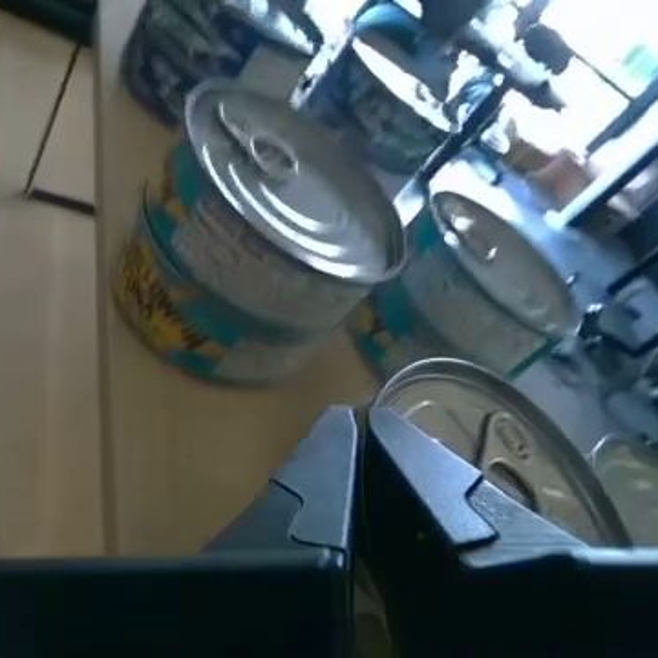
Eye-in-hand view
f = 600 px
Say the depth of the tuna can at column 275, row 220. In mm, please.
It's about 169mm away.
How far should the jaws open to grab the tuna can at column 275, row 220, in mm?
I'd put it at 72mm.
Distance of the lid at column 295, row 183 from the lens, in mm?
190mm from the camera.
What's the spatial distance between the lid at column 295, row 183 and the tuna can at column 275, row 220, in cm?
Just about 2.7cm.
